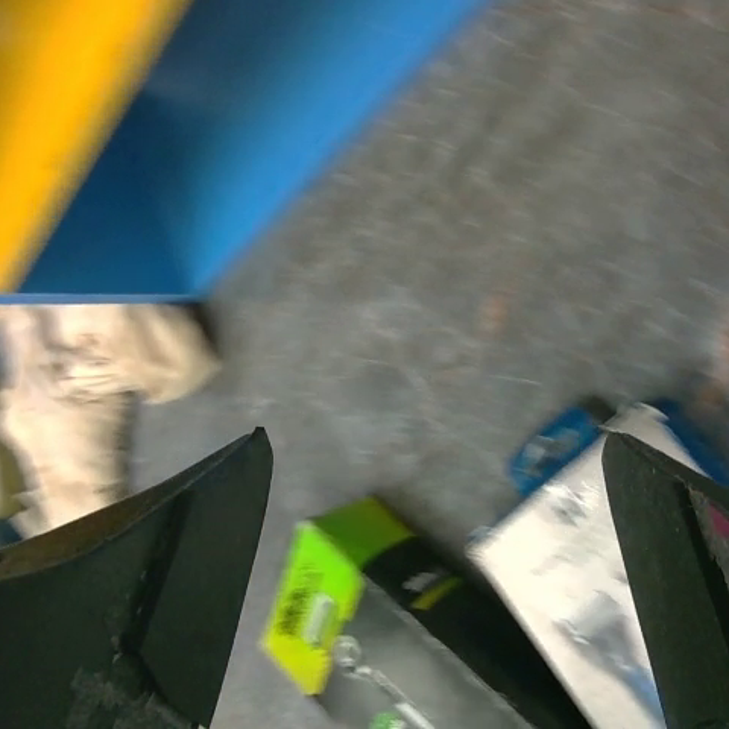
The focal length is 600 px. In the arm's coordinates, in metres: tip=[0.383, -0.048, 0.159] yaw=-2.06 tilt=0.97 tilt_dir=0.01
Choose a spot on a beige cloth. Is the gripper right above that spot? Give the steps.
Beige cloth: pixel (79, 360)
Spot straight below the gripper: (626, 395)
Error right in the picture ~ -0.424 m
Error up in the picture ~ 0.010 m
Picture right, in the arm's axes = (cos(yaw), sin(yaw)) = (cos(-2.06), sin(-2.06)) = (-0.470, -0.883)
Picture up, in the arm's axes = (-sin(yaw), cos(yaw)) = (0.883, -0.470)
Move = error right * picture right + error up * picture up = -0.424 * (-0.470, -0.883) + 0.010 * (0.883, -0.470) = (0.208, 0.370) m
Target = tip + move = (0.383, -0.048) + (0.208, 0.370) = (0.591, 0.322) m
Length of the move = sqrt(0.208**2 + 0.370**2) = 0.424 m
Lined up (within 0.02 m)? 0.424 >= 0.02, so no
